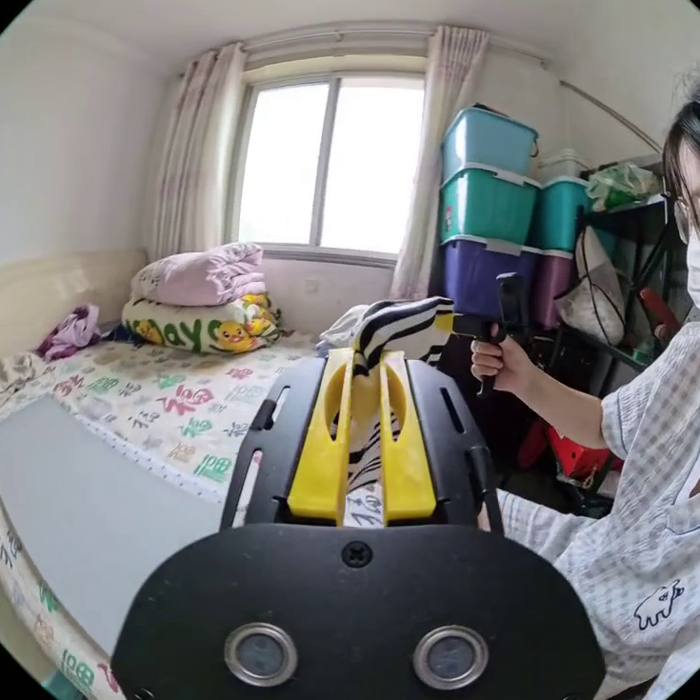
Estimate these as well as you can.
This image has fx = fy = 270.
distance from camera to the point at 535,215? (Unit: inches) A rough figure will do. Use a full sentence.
The point at 535,215 lies at roughly 40 inches from the camera.
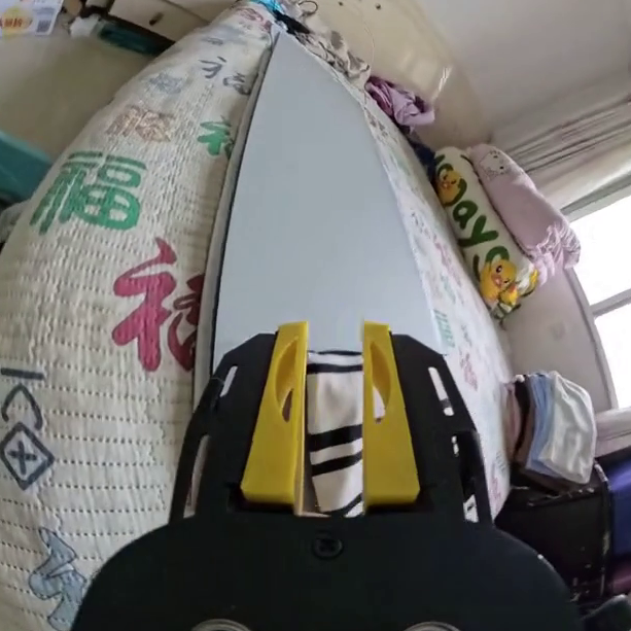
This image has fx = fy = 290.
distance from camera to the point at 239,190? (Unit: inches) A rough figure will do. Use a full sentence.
The point at 239,190 lies at roughly 12 inches from the camera.
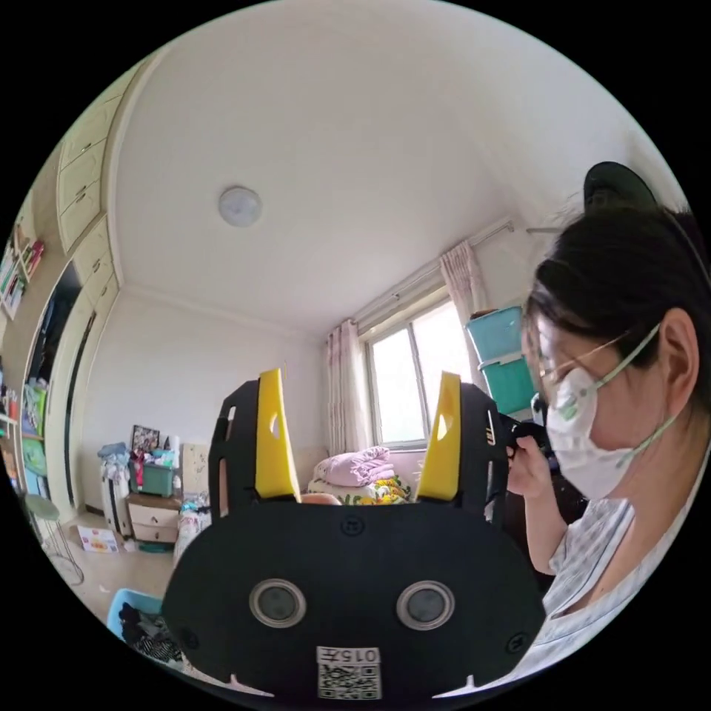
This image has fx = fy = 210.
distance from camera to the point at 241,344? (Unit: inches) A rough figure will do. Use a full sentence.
The point at 241,344 lies at roughly 128 inches from the camera.
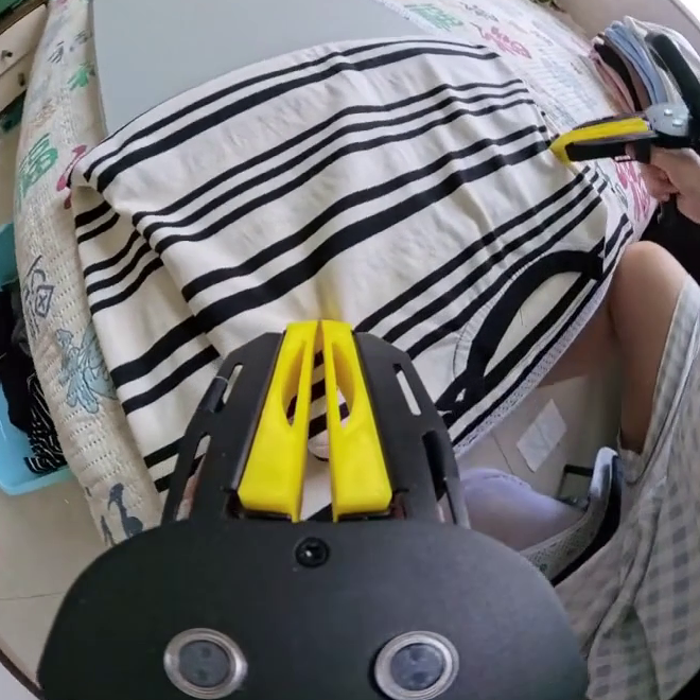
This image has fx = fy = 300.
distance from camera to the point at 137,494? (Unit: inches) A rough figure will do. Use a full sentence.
The point at 137,494 lies at roughly 7 inches from the camera.
